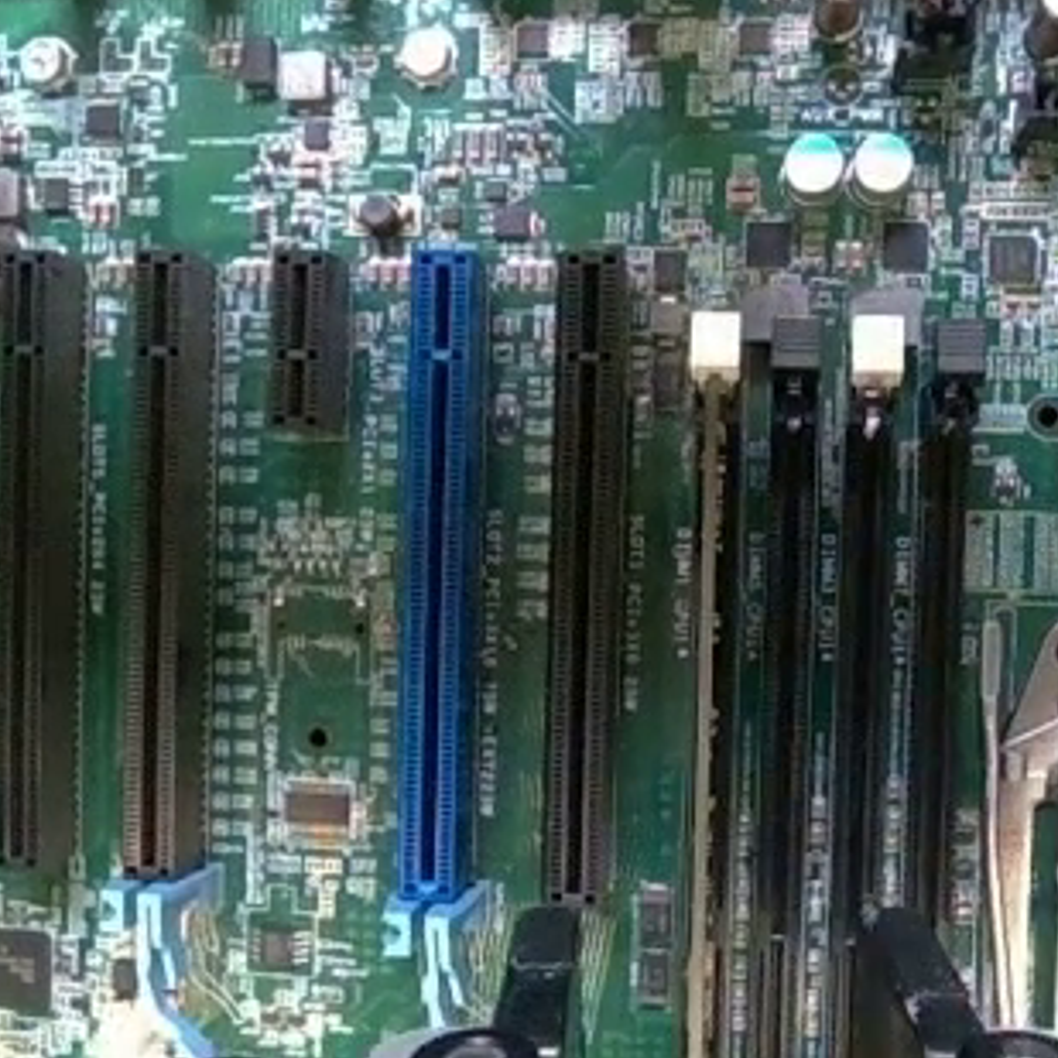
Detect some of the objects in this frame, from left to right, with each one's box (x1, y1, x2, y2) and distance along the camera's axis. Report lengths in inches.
black expansion slot: [120, 253, 219, 877], 7.6 in
blue expansion slot: [394, 250, 486, 907], 7.4 in
black expansion slot: [544, 250, 630, 900], 7.4 in
cylindrical capacitor: [781, 130, 846, 205], 7.1 in
cylindrical capacitor: [849, 134, 914, 209], 7.1 in

